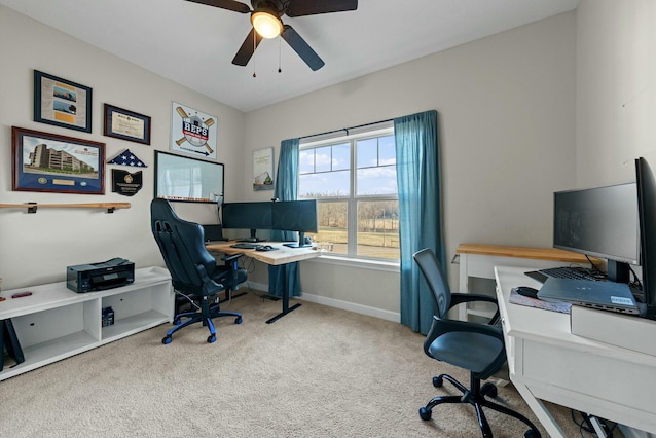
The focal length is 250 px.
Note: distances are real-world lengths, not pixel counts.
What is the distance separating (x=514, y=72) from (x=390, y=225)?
1.73 meters

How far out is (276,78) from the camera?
9.62 feet

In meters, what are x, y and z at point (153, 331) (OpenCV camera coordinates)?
(-1.65, 1.07, 2.36)

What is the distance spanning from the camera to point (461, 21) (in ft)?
6.75

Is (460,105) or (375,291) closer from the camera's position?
(460,105)

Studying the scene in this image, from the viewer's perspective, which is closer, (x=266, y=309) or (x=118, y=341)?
(x=118, y=341)

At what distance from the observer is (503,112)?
216 cm

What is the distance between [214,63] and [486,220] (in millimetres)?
3138

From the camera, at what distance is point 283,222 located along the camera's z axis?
3103 mm

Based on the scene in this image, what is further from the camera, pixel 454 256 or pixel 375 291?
pixel 375 291

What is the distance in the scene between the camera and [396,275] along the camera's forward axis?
8.73 ft

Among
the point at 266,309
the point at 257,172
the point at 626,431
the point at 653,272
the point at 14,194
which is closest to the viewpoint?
the point at 653,272

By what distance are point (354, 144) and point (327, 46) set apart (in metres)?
1.03

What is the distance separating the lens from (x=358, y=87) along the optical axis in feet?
9.44

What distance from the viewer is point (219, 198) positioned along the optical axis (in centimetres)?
357

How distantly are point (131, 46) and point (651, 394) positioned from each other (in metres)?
3.92

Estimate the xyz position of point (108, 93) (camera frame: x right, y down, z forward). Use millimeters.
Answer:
(-2189, -1255, 2496)

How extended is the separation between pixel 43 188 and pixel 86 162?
39 centimetres

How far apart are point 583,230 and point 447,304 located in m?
0.83

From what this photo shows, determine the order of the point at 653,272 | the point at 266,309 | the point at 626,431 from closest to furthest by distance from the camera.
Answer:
the point at 653,272
the point at 626,431
the point at 266,309

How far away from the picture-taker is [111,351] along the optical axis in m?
2.04

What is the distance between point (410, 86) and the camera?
8.44 ft

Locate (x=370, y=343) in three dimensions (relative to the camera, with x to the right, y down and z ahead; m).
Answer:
(0.38, 1.10, 2.20)
